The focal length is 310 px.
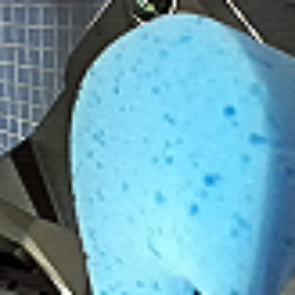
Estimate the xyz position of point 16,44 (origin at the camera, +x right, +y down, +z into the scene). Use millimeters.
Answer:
(-363, -285, 895)

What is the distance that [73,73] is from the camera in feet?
1.373

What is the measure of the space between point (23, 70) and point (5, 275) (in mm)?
716

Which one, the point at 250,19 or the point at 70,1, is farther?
the point at 70,1

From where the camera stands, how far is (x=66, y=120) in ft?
1.660

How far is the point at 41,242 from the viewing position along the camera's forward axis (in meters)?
0.327

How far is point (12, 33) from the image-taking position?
0.893 metres

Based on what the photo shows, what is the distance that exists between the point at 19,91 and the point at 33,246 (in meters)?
0.713

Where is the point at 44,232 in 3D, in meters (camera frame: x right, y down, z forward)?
(-0.107, 0.089, 0.337)

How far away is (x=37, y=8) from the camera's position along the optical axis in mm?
814

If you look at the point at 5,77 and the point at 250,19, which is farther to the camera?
the point at 5,77

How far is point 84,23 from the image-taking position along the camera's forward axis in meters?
0.736

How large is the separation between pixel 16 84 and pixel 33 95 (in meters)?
0.080

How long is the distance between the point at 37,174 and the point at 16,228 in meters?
0.236

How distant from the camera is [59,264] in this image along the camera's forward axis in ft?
1.039

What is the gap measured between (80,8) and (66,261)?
60.3cm

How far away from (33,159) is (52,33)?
1.288 ft

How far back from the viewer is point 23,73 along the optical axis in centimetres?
90.6

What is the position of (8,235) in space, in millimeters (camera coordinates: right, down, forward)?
(-139, 89, 327)

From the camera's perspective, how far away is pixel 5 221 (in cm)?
32.7
